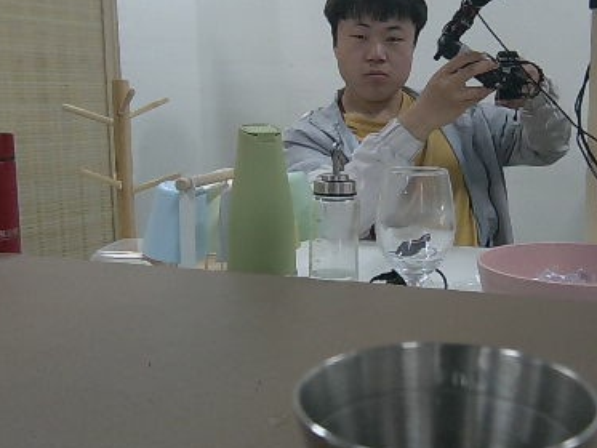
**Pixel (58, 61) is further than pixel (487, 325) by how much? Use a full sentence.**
The extra depth of pixel (58, 61) over pixel (487, 325) is 1.342 metres.

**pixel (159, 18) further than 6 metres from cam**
No

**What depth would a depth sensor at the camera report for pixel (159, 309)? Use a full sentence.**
The estimated depth of pixel (159, 309) from the camera is 0.583 metres.

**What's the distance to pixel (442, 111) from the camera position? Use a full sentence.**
Pixel (442, 111) appears at a camera distance of 1.178 metres.

